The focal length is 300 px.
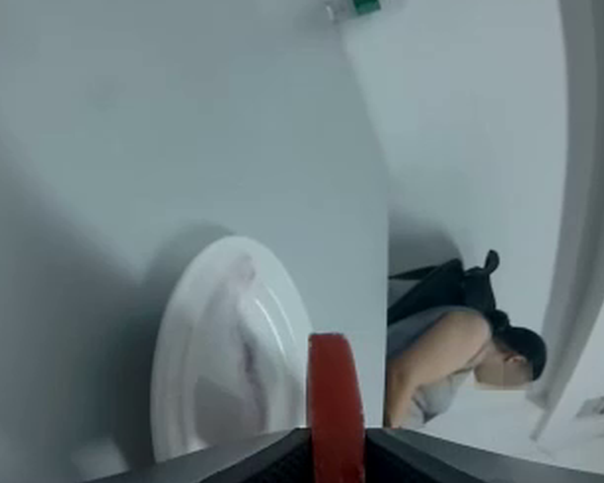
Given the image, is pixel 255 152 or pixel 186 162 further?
pixel 255 152

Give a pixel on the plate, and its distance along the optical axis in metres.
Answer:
(212,344), 0.115 metres

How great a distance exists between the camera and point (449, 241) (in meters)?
0.97

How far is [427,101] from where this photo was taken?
737 mm

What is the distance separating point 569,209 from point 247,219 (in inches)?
43.86

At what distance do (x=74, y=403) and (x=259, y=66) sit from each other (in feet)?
0.83

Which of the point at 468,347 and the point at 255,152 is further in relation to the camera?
the point at 468,347

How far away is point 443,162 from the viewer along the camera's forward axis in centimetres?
82.3

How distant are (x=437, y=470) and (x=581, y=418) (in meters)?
2.60

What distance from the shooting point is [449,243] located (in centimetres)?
97.3

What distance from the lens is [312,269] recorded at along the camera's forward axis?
237 millimetres

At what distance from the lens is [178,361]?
0.09m

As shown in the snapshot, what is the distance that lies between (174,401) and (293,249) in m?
0.14

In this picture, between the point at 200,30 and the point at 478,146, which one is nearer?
the point at 200,30

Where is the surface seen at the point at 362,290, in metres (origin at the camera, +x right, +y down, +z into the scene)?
(0.074, 0.060, 0.355)

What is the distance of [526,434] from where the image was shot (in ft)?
5.48

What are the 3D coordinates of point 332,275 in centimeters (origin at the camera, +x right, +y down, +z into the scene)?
(2.8, 3.1, 27.2)

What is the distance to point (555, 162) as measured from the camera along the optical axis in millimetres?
720
